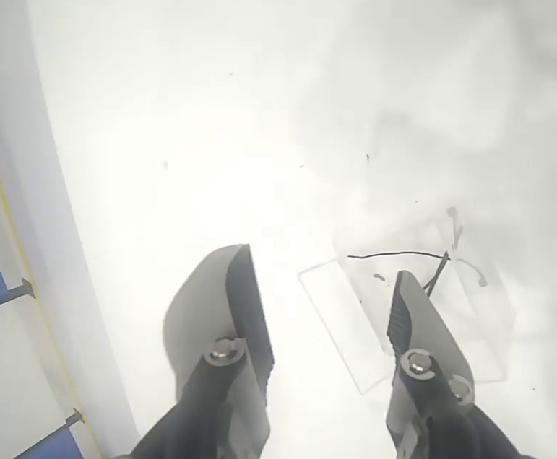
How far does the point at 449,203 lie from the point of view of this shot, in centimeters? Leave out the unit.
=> 18.7
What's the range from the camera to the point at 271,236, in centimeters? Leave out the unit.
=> 27.7
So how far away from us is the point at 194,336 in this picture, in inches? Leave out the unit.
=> 3.6
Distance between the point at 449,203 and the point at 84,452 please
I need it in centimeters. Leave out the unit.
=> 451.5
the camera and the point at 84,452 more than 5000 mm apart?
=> No.
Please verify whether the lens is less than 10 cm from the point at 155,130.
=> No.
